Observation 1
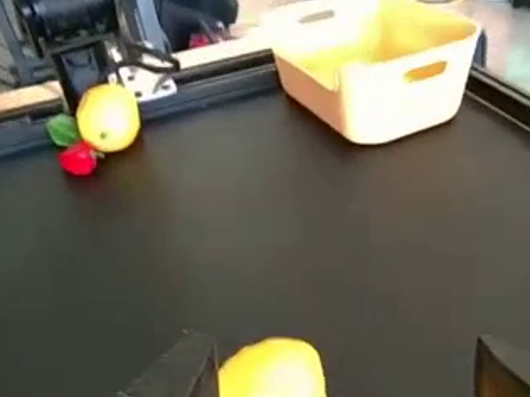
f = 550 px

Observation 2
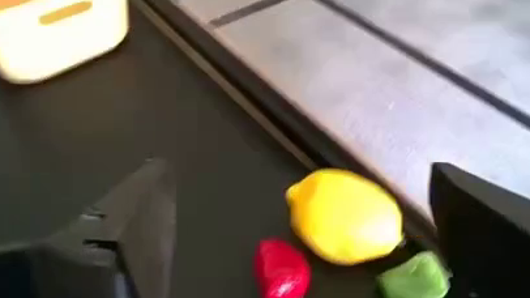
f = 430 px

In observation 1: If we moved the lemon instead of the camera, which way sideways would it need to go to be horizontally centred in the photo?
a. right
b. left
a
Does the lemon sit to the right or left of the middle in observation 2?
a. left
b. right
b
